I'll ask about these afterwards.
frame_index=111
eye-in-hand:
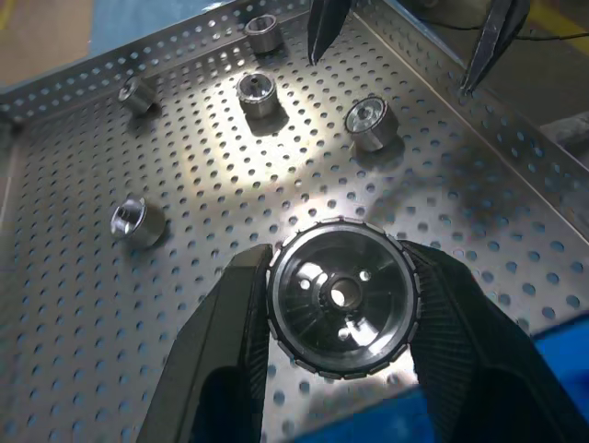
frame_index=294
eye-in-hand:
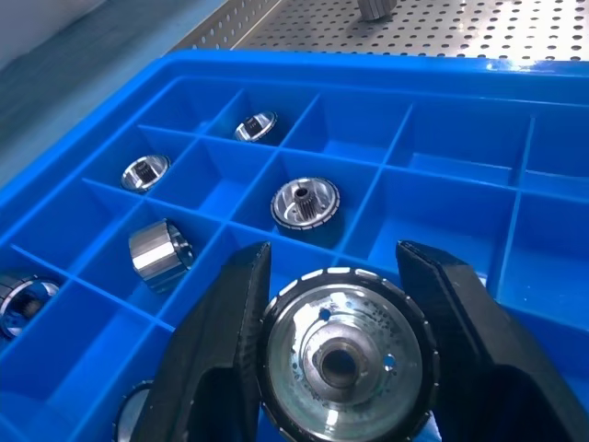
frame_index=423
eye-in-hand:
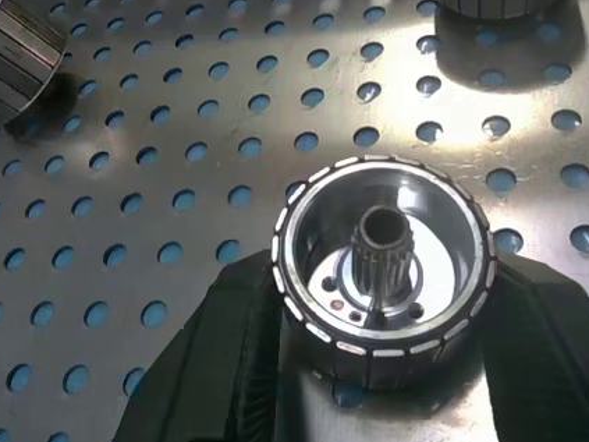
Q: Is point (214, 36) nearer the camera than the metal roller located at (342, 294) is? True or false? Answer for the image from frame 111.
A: false
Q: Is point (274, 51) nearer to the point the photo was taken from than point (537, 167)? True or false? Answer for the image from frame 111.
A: false
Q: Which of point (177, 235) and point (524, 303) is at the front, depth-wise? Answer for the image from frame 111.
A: Looks like point (524, 303).
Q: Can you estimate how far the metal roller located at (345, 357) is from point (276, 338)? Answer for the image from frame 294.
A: It comes to 1.6 cm.
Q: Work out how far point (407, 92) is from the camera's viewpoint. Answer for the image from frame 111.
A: About 30.3 cm.
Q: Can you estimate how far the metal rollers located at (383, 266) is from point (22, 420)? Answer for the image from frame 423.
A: The distance is about 9.2 cm.
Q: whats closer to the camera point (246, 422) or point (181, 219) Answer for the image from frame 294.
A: Point (246, 422) is nearer.
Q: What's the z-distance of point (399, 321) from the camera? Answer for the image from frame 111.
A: Approximately 8.5 cm.
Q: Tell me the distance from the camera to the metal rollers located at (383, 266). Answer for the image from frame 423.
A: Roughly 9.1 cm from the viewpoint.
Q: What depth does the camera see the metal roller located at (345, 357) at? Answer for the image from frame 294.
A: Roughly 7.7 cm from the viewpoint.
